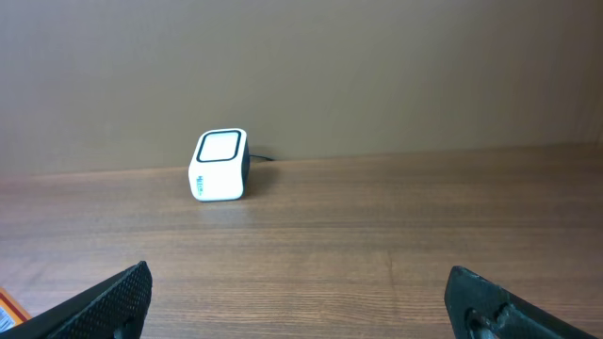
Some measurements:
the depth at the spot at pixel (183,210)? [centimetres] It's 50.7cm away.
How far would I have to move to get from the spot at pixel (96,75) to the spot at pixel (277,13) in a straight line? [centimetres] About 38.2cm.
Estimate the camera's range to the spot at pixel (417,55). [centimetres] Approximately 54.0cm.
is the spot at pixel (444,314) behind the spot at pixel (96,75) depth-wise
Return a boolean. false
